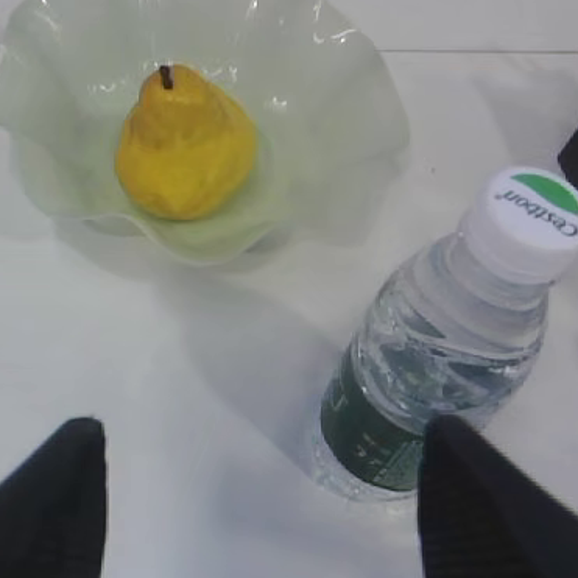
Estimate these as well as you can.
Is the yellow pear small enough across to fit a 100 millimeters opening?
yes
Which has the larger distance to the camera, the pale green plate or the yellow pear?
The pale green plate is deeper.
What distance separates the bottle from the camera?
It's about 243 millimeters away.
